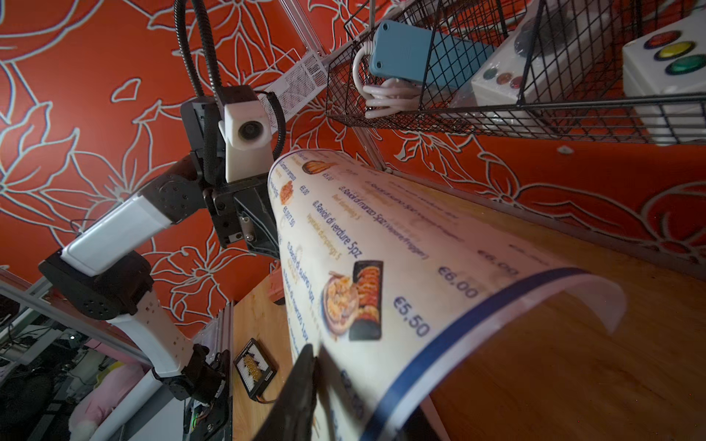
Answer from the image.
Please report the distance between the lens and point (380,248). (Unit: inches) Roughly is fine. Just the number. 4
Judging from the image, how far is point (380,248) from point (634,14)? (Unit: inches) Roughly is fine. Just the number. 11
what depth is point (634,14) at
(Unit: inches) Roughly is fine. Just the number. 8
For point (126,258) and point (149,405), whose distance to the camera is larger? point (149,405)
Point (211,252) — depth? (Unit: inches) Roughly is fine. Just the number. 33
